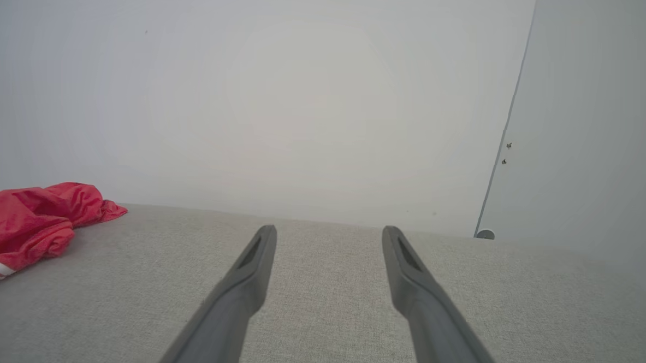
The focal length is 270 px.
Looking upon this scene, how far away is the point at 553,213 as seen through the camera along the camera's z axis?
0.632m

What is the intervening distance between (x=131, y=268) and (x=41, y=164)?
2.375 feet

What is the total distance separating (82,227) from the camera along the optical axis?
429 mm

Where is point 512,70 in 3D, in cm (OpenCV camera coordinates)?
(34.7, -20.4, 49.0)

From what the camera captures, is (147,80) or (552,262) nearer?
(552,262)

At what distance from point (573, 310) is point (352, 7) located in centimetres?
55.3

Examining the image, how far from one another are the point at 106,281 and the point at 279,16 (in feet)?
1.663

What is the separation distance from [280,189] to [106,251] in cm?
35.8

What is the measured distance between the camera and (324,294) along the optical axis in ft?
0.959

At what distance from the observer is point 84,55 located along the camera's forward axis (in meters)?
0.604

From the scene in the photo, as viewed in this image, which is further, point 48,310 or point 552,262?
point 552,262

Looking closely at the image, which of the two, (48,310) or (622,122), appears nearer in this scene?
(48,310)

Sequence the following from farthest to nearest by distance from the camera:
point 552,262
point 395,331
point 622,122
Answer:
point 622,122
point 552,262
point 395,331

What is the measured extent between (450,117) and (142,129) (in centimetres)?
69.5

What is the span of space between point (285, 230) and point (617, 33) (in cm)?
69.1

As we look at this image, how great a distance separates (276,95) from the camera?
1.882 ft

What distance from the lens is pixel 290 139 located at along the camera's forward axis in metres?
0.605

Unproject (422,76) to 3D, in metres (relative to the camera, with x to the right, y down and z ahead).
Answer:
(0.191, -0.201, 0.519)

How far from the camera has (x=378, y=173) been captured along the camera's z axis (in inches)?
23.86

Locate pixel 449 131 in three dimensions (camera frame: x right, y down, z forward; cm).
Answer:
(25.6, -10.0, 55.0)

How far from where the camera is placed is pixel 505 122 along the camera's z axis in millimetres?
524

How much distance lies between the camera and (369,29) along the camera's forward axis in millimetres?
505

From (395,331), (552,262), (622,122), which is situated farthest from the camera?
(622,122)
